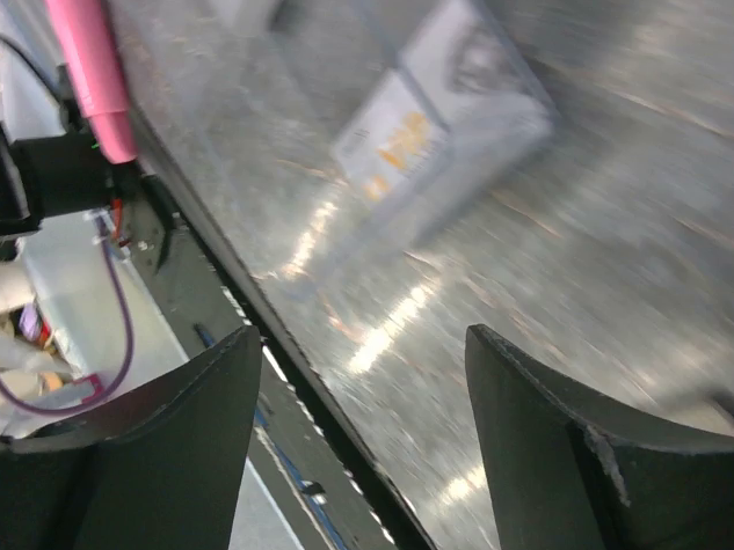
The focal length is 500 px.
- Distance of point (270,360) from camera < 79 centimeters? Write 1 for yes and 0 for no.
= 1
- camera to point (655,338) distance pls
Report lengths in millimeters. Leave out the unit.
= 158
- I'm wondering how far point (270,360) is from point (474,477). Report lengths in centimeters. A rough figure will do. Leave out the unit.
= 16
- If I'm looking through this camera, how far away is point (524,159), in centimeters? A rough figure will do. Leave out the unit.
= 17
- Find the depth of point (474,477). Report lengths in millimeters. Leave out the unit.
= 234
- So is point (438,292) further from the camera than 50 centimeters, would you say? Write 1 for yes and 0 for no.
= 0
